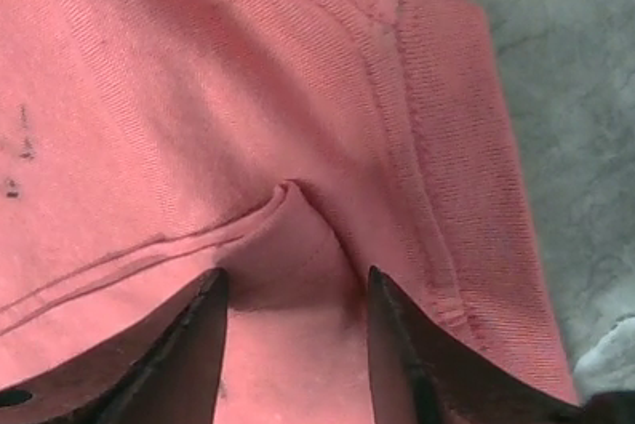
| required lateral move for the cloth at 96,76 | Left |
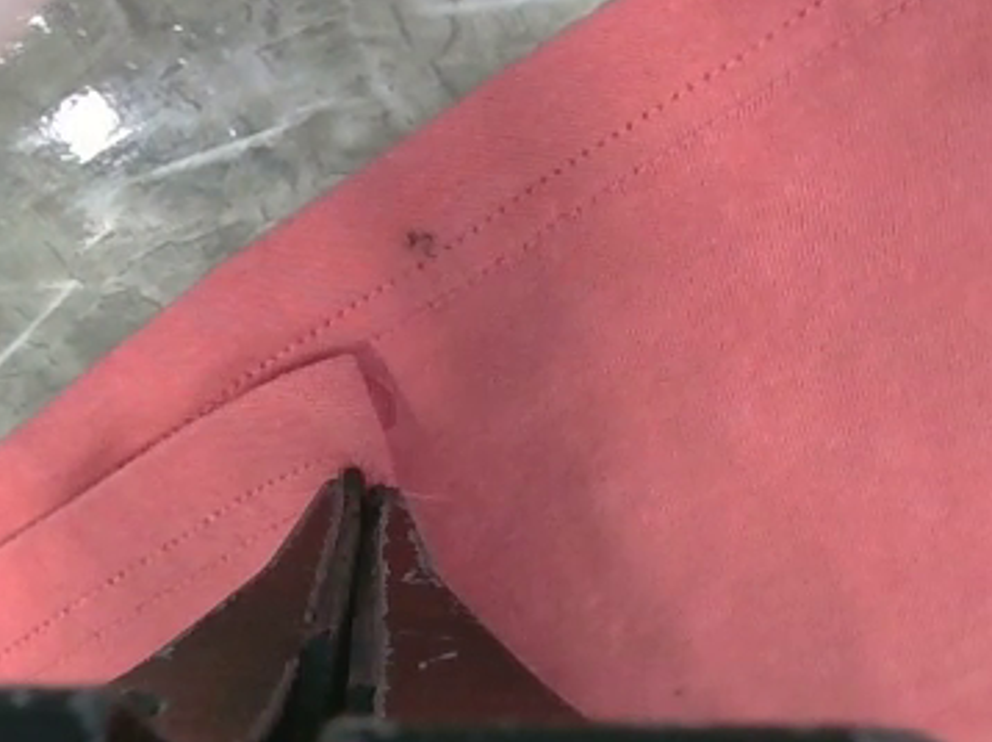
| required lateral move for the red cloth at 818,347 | Right |
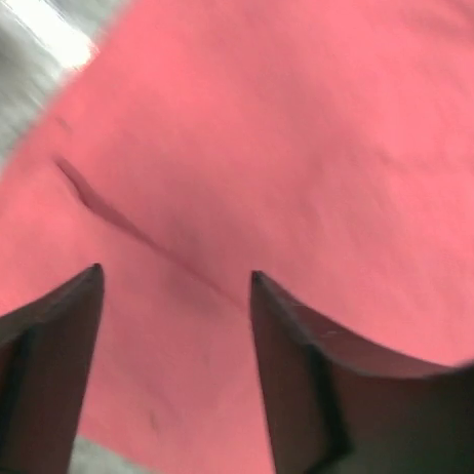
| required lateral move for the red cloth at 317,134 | Right |
